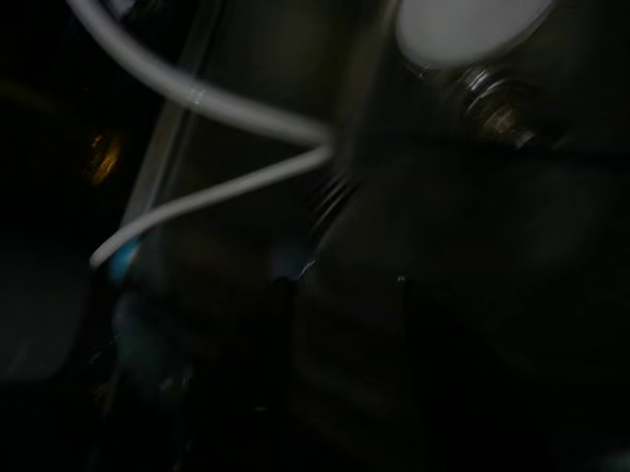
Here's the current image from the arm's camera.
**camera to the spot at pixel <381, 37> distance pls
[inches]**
18.3 in from the camera.

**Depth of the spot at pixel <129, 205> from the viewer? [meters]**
0.328 m, roughly.

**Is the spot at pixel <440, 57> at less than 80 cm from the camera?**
yes

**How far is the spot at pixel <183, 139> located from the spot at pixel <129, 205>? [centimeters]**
Roughly 7.0 cm in a straight line.

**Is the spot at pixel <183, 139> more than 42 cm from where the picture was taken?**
no

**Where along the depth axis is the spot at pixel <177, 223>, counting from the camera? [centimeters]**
The camera is 32.0 cm from the spot at pixel <177, 223>.

